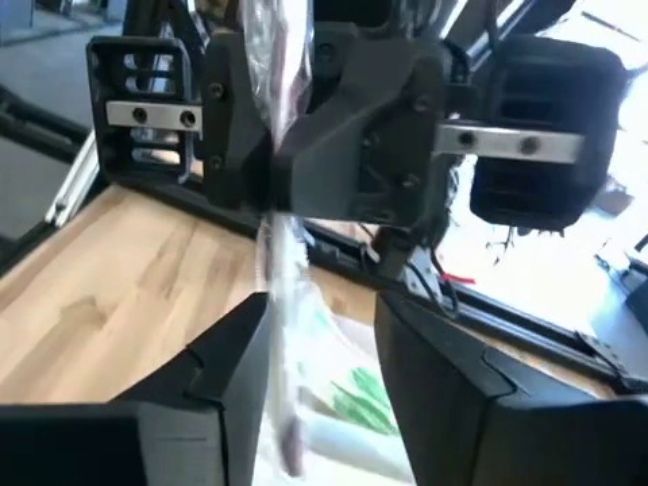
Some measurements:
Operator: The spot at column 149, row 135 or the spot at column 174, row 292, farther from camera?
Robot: the spot at column 174, row 292
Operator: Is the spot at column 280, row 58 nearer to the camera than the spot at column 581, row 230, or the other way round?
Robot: the spot at column 280, row 58
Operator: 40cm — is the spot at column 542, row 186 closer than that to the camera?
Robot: yes
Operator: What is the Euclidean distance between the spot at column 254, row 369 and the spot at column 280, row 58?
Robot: about 8.2cm
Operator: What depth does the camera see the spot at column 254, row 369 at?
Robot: about 7.8cm
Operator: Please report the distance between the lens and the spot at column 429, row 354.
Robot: about 8.0cm
